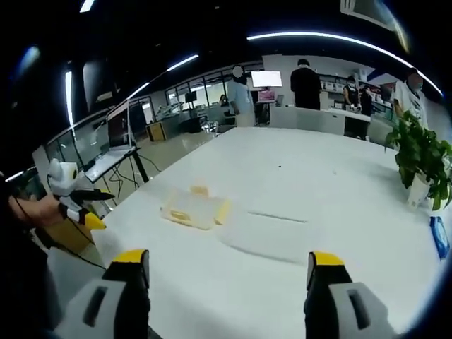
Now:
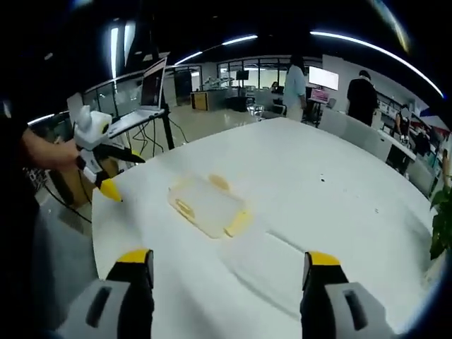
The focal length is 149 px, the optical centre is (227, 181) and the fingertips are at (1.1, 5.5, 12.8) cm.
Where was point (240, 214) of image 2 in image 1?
[224, 207]
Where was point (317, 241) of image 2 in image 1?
[292, 209]
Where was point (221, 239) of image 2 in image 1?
[214, 228]
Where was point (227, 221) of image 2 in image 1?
[216, 215]
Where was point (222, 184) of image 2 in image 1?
[202, 191]
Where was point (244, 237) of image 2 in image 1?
[232, 222]
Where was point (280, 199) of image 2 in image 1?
[251, 189]
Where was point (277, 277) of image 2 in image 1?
[268, 240]
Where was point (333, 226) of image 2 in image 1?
[302, 195]
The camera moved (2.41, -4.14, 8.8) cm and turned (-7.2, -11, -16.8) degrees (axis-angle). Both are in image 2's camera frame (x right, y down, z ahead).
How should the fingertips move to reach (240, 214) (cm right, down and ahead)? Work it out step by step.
Match in image 1: (224, 207)
Lens distortion: small
With the camera's turn undone = (224, 207) rotated by (7.2, 11, 16.8) degrees = (248, 191)
Disparity in y = 191 - 214 = -23 px
Pixels from centre = 191 - 181 = 10 px
Depth = (focal length * move down - pixels from centre * move ahead) / disparity = (149 * (-4.14) - 10 * 8.8) / (-23) = (-616.86 - 88) / (-23) = -704.86 / (-23) = 30.6 cm
Right of the camera = (x - centre x) * depth / focal length = (240 - 227) * 30.6 / 149 = 2.7 cm
Down from the camera = (y - centre y) * depth / focal length = (214 - 181) * 30.6 / 149 = 6.8 cm
From the fingertips = (right, down, depth) - fingertips = (2.7, 6.8, 30.6) - (1.1, 5.5, 12.8) = (1.6, 1.3, 17.8) cm
Between the fingers? no
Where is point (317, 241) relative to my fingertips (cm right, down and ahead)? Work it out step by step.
Match in image 1: (292, 209)
Lens distortion: too large to triangulate
Depth ≈ 23.3 cm
Right of the camera ≈ 17.5 cm
Down from the camera ≈ 11.6 cm
From the fingertips = (right, down, depth) - fingertips = (17.5, 11.6, 23.3) - (1.1, 5.5, 12.8) = (16.4, 6.1, 10.5) cm
Between the fingers? no
